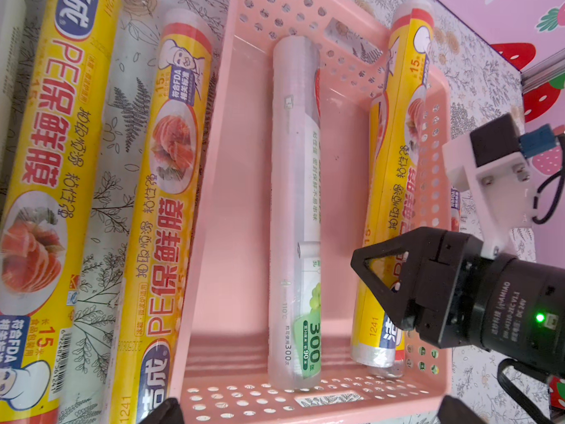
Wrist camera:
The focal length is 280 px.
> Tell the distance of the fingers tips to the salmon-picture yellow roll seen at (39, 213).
192 millimetres.
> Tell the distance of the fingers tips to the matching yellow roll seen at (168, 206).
172 millimetres.
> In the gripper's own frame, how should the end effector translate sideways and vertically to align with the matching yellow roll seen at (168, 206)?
108 millimetres to the left, 21 millimetres up.
